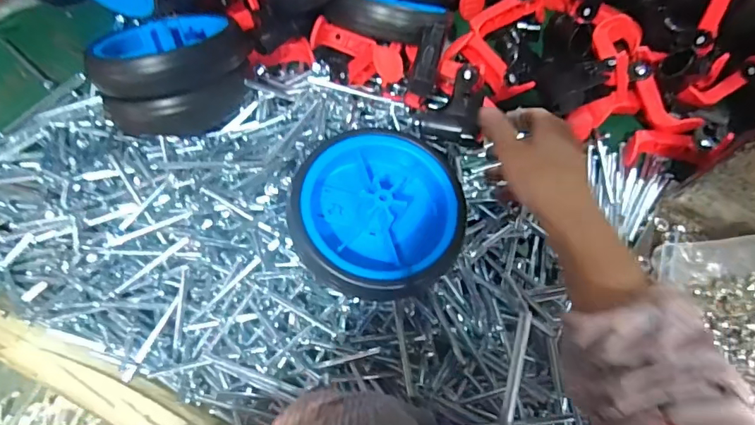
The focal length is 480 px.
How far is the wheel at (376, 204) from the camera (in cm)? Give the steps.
Endpoints: (286, 214), (466, 214)
Physical size ≈ 13.7 cm
Size in pixels = 466 − 286 = 180 px
Depth = focal length × physical size ÷ size in pixels = 480 × 13.7 ÷ 180 = 36.5 cm
